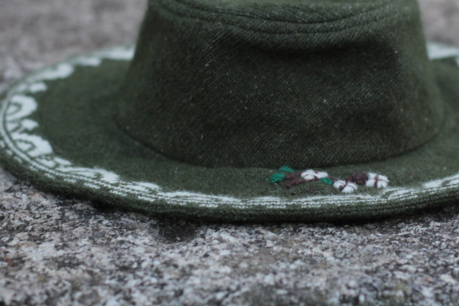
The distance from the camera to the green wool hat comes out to 54.5 cm.
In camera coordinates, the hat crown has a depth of 54.3 cm.
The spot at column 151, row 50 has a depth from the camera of 57.8 cm.
